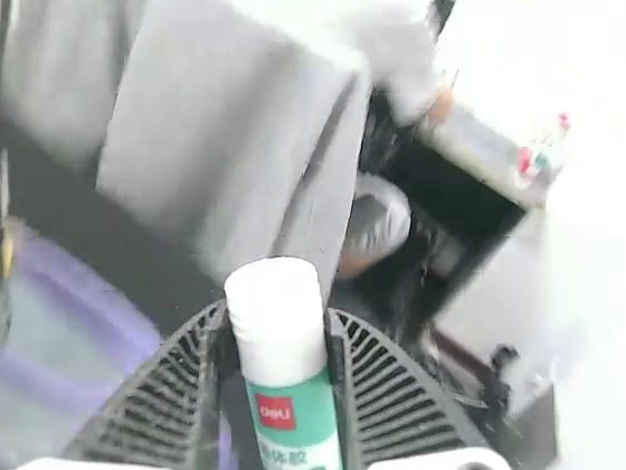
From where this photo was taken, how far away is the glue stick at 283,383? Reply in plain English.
From the viewpoint of this photo, the glue stick at 283,383 is 12.7cm away.
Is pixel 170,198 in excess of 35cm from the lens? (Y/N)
Y
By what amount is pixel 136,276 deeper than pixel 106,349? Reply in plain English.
Pixel 136,276 is farther from the camera than pixel 106,349 by 6.6cm.
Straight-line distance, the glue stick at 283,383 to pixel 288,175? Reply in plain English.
The distance of the glue stick at 283,383 from pixel 288,175 is about 45.9cm.
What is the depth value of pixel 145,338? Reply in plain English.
Seen from the camera, pixel 145,338 lies at a depth of 42.7cm.
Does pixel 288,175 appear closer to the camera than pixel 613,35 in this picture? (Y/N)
Y
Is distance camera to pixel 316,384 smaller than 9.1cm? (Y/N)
N
